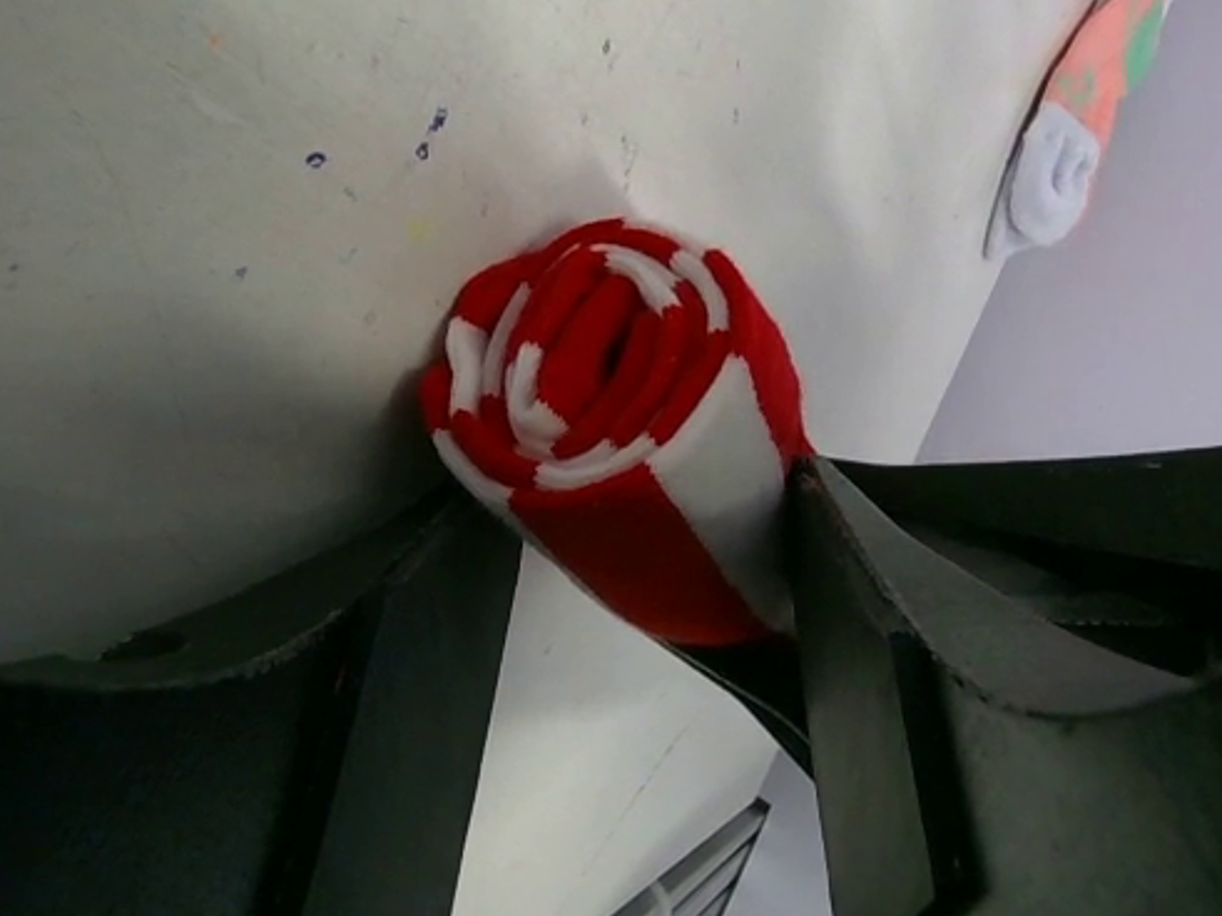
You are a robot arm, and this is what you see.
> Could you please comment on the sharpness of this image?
The image is a little soft and grainy, though the main object is still clear.
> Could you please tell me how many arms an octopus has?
An octopus has eight arms.
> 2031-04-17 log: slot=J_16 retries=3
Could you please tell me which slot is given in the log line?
The slot given in the log line is J_16.
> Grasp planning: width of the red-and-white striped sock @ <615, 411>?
5.2 cm
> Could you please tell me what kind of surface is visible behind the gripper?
A white, slightly marked tabletop
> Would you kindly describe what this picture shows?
A dark gripper is closed around a rolled-up red and white striped fabric item, with another rolled item in orange, green and white near the top right corner.
